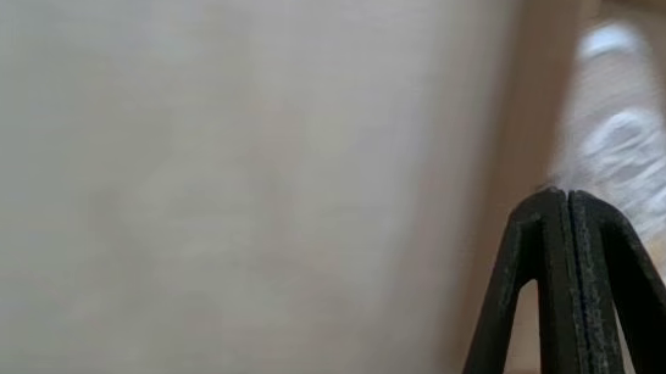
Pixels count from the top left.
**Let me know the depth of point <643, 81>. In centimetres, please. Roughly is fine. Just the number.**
57

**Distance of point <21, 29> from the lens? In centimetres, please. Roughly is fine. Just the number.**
58

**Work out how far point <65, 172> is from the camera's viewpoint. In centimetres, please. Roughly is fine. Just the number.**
59

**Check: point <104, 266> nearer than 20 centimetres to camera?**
nope

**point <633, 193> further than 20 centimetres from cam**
yep

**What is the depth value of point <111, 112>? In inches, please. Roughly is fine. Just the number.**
23

